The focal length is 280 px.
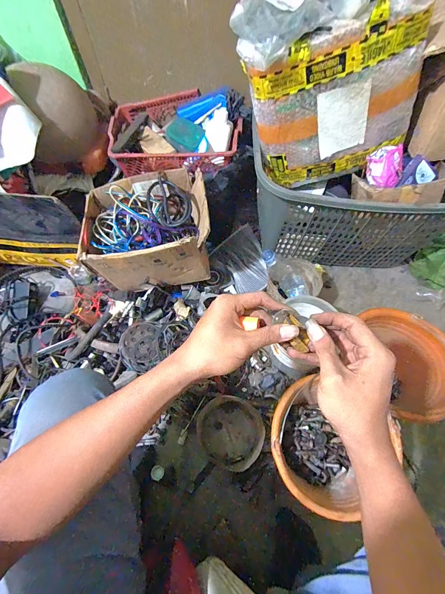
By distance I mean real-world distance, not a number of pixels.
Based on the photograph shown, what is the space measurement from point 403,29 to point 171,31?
0.54 metres

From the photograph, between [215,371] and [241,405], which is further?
[241,405]

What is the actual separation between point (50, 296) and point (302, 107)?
84.1cm

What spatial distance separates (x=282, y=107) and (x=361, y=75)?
0.14 metres

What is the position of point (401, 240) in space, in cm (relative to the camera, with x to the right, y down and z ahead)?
(47.8, -15.2, 75.7)

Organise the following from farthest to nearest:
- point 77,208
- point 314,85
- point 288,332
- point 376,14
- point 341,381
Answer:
point 77,208, point 314,85, point 376,14, point 288,332, point 341,381

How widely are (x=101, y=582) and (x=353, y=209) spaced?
0.78 metres

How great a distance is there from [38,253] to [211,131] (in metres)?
0.62

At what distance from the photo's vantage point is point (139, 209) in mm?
736

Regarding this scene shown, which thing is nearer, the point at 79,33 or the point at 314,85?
the point at 314,85

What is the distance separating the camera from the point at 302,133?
61.6 centimetres

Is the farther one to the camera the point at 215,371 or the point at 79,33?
the point at 79,33

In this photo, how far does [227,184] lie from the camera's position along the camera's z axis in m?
0.80

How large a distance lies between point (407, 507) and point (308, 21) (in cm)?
66.8

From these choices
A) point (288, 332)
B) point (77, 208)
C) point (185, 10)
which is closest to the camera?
point (288, 332)

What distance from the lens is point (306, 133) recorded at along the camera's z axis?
2.024ft

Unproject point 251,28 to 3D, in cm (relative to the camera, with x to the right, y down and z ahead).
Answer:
(4.9, -46.5, 49.0)

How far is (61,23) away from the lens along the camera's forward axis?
697mm

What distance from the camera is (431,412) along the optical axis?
582 mm

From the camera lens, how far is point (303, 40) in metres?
0.48

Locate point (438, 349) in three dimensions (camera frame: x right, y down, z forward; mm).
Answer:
(500, 121, 654)

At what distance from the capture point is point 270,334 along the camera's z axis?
12.14 inches

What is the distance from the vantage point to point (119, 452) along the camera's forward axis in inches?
11.59
